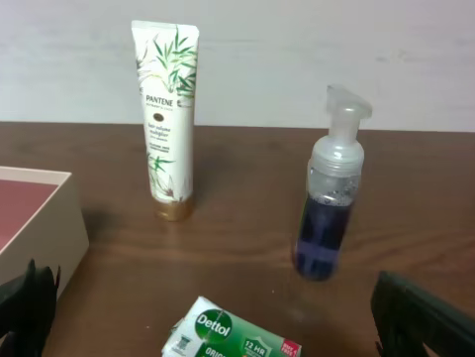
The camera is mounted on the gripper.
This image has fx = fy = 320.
What's the move from fingertips to the Dettol soap box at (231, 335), per gripper axis?
(A) 12 mm right / 125 mm down / 88 mm forward
(B) 12 mm right / 125 mm up / 88 mm forward
A
How far does the camera sit from the white Pantene tube?
(A) 317 mm
(B) 599 mm
A
How far across, left or right, is the blue pump bottle from the jaws?
(A) 93 mm right
(B) 93 mm left
A
I'm aiming for the white Pantene tube: left or right from here?
(A) left
(B) right
A
How far must the jaws travel forward to reach the level of the blue pump bottle?
(A) 223 mm
(B) 158 mm
B
